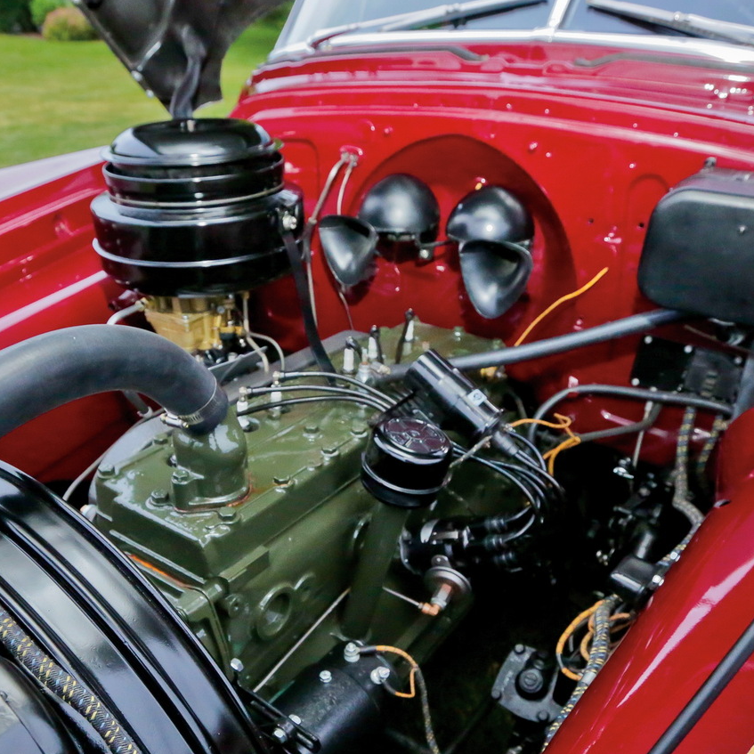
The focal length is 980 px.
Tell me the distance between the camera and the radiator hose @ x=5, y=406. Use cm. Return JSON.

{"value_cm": 66.4}

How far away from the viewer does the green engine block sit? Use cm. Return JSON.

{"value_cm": 93.2}

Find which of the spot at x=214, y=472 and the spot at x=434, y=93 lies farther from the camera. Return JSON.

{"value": "spot at x=434, y=93"}

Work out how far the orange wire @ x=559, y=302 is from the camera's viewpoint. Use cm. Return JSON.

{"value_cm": 118.9}

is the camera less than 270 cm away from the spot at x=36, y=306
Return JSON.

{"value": true}

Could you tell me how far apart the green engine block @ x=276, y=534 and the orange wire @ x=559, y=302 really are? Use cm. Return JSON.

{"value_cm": 50.4}

